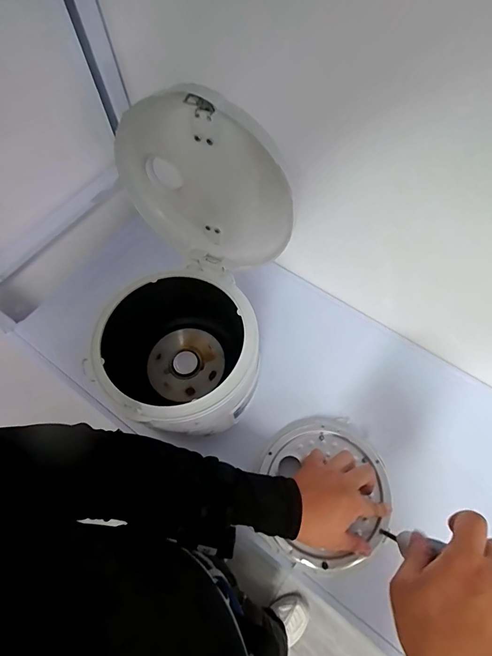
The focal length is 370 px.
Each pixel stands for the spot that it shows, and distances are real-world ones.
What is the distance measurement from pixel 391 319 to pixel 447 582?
1.471 ft

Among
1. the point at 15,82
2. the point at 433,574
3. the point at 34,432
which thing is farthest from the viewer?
the point at 15,82

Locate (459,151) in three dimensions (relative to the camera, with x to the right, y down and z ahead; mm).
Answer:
(307, -254, 533)

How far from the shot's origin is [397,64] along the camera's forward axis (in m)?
0.482

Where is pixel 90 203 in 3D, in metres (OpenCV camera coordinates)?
(-0.295, -0.236, 0.704)

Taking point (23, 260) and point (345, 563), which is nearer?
point (345, 563)

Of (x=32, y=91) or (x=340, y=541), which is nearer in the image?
(x=340, y=541)

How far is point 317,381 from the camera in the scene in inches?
27.32

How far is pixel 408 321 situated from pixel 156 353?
0.431 metres

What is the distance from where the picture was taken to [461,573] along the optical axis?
0.270 m

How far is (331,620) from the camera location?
1386mm

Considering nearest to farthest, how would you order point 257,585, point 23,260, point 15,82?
point 15,82 < point 23,260 < point 257,585

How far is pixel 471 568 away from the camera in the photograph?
0.890 feet

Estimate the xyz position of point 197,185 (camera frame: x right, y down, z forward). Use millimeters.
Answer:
(-54, -158, 411)

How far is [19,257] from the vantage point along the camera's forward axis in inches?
25.67

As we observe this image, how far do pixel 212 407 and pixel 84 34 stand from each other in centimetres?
48.7

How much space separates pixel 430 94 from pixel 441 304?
1.032ft

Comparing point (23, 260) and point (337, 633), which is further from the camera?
point (337, 633)

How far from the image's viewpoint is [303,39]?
429mm

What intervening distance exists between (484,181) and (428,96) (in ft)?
0.483

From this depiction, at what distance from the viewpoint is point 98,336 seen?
0.452m

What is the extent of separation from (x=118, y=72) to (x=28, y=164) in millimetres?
404

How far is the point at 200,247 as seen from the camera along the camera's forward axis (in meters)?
0.489
